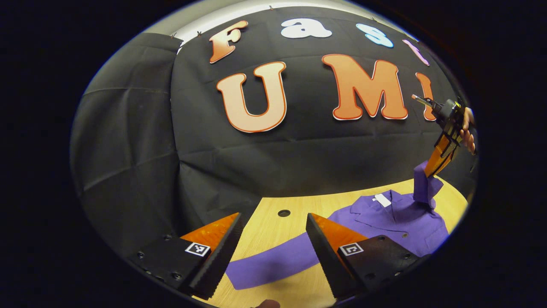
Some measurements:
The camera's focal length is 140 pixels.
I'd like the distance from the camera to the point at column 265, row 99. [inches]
19.9 inches or so.
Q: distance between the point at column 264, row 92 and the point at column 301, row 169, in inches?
About 16.1 inches, straight-line.
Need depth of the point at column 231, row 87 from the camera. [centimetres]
I'd say 51.0 centimetres.
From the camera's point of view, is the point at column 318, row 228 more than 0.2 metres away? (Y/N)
N.
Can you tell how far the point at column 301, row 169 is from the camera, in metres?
Depth: 0.606 metres.
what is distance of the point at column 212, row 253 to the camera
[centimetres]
Somewhere near 6.5 centimetres.
